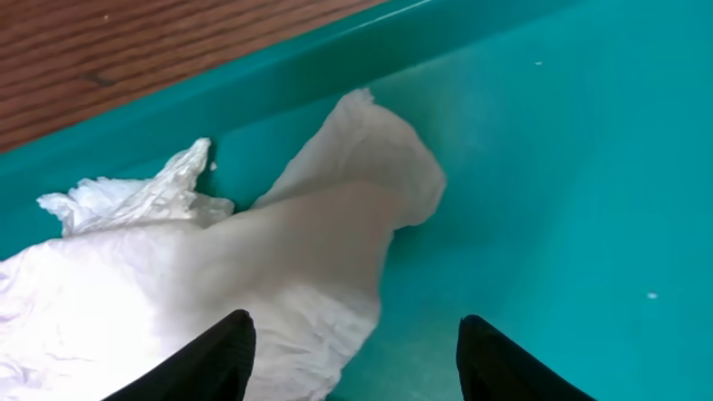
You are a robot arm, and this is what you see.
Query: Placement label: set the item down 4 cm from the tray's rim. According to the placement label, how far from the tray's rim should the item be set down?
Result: 4 cm
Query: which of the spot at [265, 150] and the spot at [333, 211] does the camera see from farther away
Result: The spot at [265, 150].
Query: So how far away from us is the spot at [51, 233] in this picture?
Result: 12.9 centimeters.
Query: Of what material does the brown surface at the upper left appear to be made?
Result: Wood
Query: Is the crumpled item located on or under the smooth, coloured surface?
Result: On
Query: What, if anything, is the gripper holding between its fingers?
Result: The gripper is not holding anything between its fingers.
